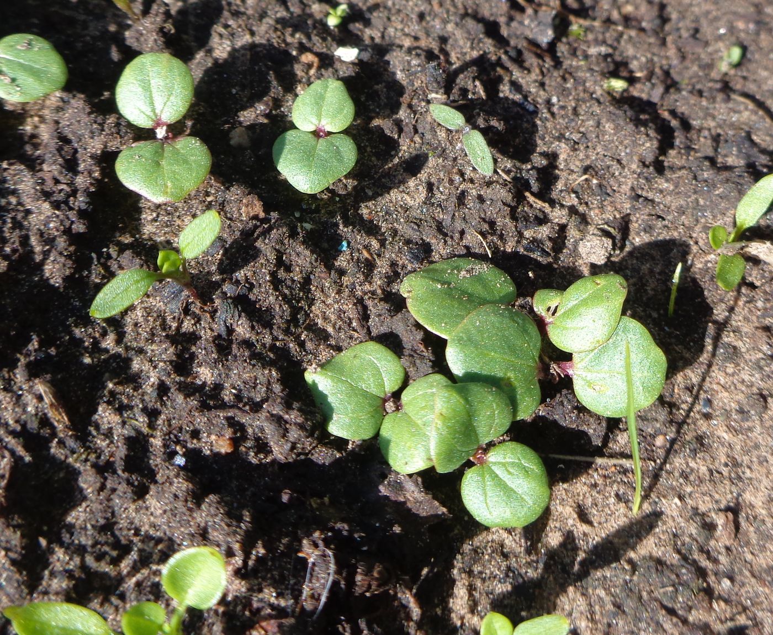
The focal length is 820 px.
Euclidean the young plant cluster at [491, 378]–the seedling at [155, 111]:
8.8 cm
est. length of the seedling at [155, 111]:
3.1 cm
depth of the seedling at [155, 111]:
17.2 cm
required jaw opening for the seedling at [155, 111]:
1.7 cm
